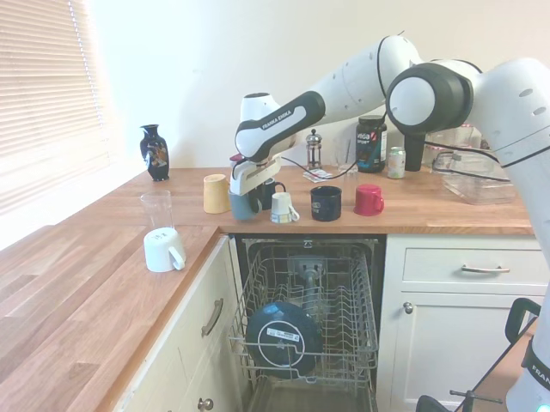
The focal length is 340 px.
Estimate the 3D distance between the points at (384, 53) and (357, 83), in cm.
6.4
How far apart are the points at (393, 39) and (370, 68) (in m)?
0.06
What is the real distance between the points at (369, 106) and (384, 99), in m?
0.03
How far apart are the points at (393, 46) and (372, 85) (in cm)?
6.7
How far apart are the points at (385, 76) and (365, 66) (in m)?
0.04
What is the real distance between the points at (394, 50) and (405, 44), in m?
0.02
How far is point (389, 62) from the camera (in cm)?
56.2
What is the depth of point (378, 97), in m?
0.61
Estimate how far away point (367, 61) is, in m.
0.59
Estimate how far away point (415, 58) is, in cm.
55.9
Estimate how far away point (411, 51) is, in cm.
55.9
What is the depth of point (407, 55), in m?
0.56
